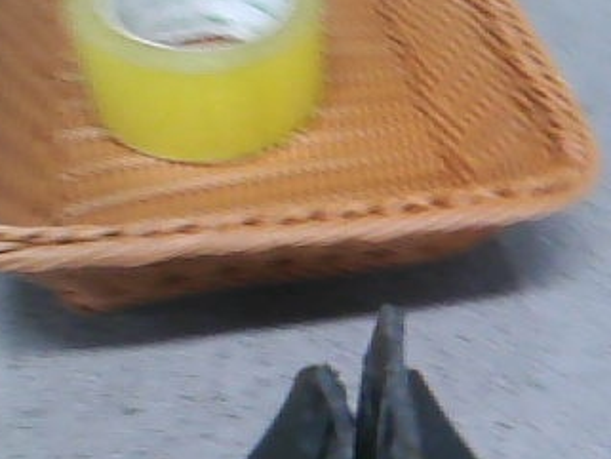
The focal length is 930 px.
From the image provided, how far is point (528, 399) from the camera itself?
34.6cm

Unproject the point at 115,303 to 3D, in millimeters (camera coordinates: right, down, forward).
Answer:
(-73, 29, 367)

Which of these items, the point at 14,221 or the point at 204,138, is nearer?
the point at 14,221

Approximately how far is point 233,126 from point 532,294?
0.144 meters

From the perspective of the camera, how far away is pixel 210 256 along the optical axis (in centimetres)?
31.7

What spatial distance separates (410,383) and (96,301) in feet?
0.888

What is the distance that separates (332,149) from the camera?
0.422 metres

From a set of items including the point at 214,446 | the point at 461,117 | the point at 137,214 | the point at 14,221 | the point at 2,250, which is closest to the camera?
the point at 2,250

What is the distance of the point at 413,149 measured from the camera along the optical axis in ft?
1.391

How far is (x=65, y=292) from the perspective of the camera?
0.357 metres

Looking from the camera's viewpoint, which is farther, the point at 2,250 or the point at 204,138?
the point at 204,138

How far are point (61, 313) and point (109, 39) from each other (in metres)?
0.114

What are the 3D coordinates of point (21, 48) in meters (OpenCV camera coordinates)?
(-0.130, -0.083, 0.440)

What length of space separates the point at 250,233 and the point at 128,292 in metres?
0.069

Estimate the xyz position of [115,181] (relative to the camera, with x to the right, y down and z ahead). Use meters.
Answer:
(-0.081, -0.020, 0.408)

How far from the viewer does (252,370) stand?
355 millimetres

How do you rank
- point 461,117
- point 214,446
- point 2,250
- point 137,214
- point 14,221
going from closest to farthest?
point 2,250 < point 214,446 < point 14,221 < point 137,214 < point 461,117

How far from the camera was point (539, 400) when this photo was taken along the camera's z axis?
0.346m

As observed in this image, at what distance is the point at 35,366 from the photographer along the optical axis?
357 millimetres

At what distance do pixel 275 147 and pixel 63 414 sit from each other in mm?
148

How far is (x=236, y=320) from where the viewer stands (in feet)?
1.220

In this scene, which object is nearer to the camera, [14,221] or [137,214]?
[14,221]

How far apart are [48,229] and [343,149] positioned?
155 millimetres
